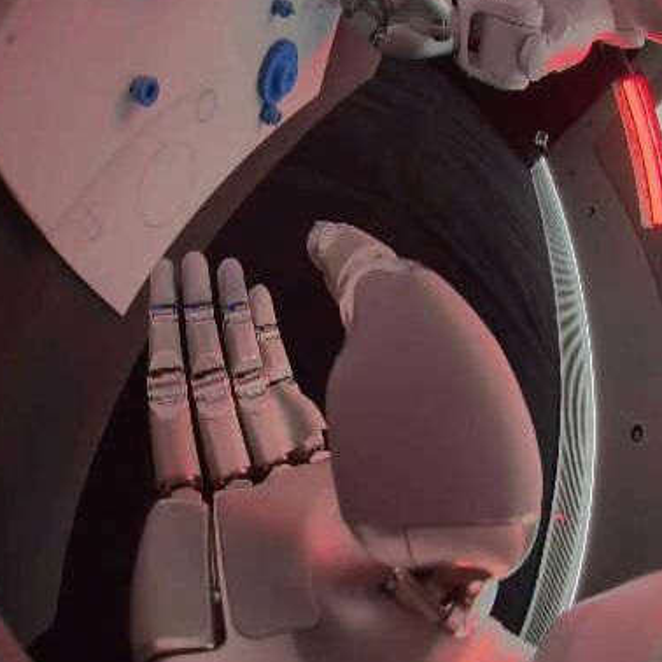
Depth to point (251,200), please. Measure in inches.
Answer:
~12.8 in
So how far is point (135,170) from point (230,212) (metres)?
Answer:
~0.199 m
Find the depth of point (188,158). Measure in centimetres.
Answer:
~16.2 cm
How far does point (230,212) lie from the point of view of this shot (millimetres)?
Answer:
~308 mm
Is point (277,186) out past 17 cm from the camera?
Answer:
Yes
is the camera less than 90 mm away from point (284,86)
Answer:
No
